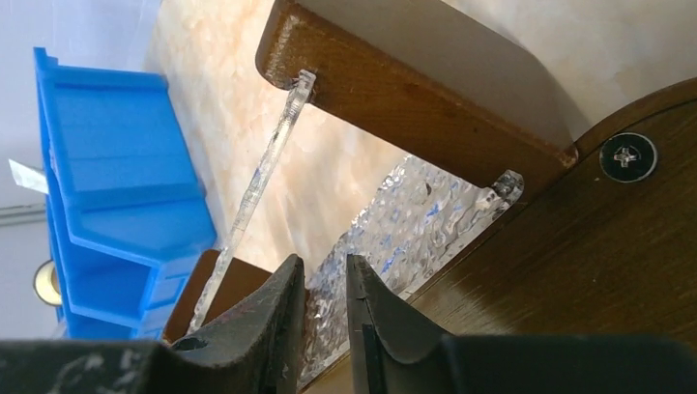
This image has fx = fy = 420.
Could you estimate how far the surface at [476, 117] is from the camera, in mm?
103 mm.
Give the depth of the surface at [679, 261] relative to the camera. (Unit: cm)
9.7 cm.
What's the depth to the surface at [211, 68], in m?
0.343 m.
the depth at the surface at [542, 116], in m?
0.115 m.
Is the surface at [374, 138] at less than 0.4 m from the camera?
Yes.
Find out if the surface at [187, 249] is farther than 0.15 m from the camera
Yes.
